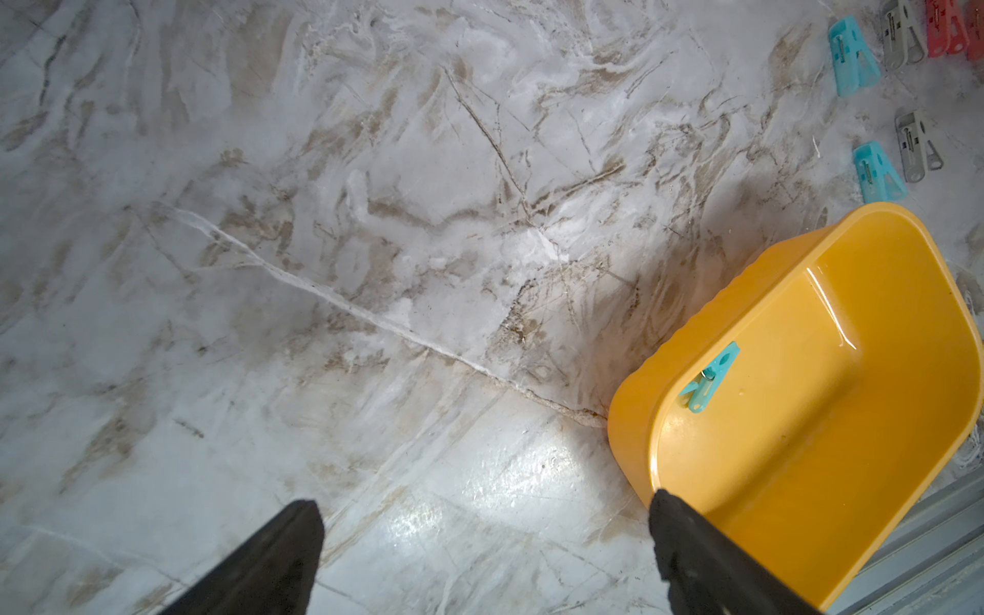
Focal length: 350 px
what's the forward distance to the teal clothespin at (856, 67) from the fingertips along the gripper's pointing direction
(in inches) Digits only. 10.8
quick check: the teal clothespin at (856, 67) left or right of the tool tip right
Along the gripper's own up/down axis, how far is the teal clothespin at (856, 67) from the gripper's pointing line? (in inches) Digits only. Count up as positive. 5.2
